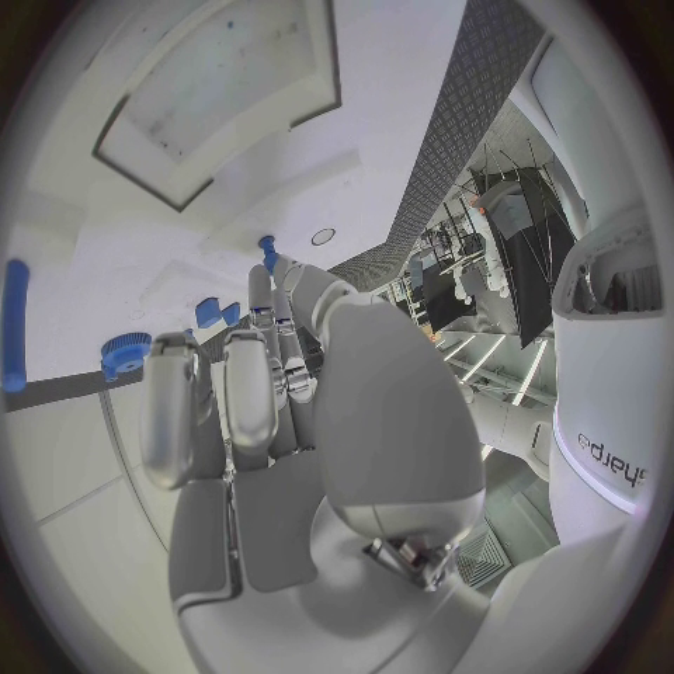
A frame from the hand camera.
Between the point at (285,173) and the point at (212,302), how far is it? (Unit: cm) 12.0cm
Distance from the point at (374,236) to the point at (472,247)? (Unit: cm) 263.7cm
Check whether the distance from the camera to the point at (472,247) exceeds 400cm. no
